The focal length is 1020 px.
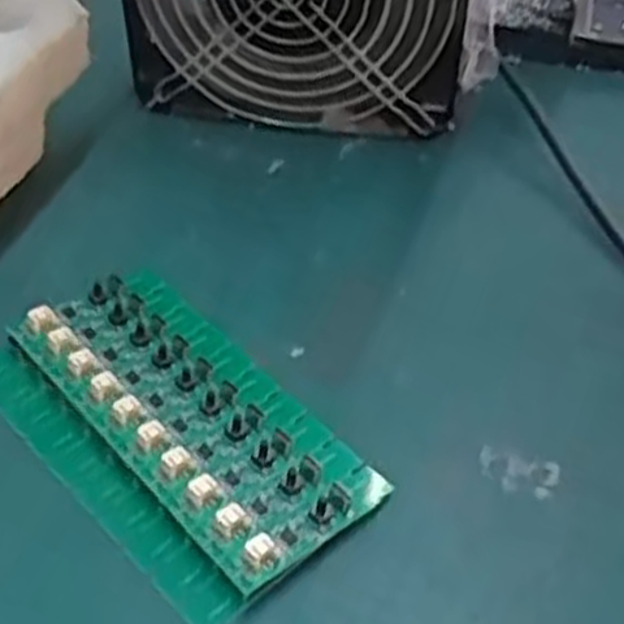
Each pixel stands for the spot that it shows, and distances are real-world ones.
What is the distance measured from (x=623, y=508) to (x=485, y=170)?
16.9 cm

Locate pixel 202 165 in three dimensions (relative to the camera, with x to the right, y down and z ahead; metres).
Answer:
(-0.049, -0.066, 0.452)

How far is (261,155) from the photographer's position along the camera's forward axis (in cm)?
45.7

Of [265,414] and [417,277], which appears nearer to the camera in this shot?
[265,414]

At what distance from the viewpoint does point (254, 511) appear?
0.321 meters

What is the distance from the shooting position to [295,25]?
1.410 ft

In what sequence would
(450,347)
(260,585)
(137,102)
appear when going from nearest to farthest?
(260,585)
(450,347)
(137,102)

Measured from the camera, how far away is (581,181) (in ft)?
1.422

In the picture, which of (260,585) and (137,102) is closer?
(260,585)

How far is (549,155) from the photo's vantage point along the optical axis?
445 mm

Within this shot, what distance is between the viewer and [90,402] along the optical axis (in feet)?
1.138

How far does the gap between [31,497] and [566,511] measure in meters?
0.174

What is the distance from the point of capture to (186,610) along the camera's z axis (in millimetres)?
308

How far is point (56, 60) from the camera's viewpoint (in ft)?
1.314

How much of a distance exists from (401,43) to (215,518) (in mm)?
219

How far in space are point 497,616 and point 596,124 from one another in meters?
0.241

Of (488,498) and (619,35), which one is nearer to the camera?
(488,498)

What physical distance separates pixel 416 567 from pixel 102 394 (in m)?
0.119

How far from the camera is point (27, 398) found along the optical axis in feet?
1.180

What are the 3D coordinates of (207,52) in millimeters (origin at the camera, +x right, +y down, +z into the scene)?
(-47, -116, 448)

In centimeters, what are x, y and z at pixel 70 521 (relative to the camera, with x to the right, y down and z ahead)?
(-7.7, 6.7, 32.6)

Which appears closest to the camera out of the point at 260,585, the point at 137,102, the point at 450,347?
the point at 260,585

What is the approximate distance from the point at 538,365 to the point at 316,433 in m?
0.090
